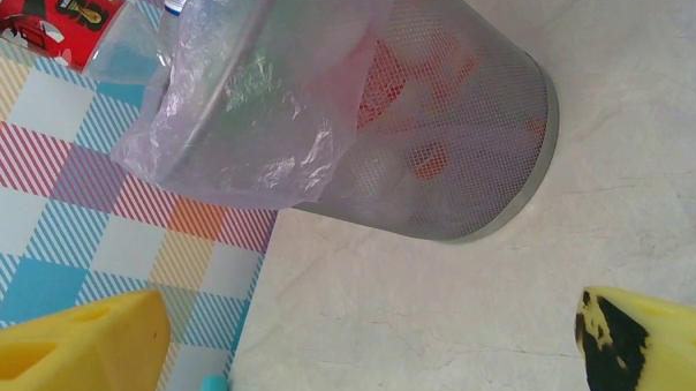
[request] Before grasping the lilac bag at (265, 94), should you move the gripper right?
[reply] No.
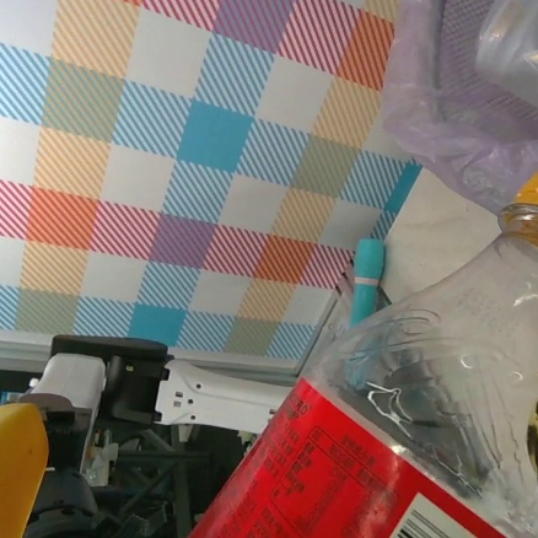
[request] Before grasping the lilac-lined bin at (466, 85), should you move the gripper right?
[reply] Yes.
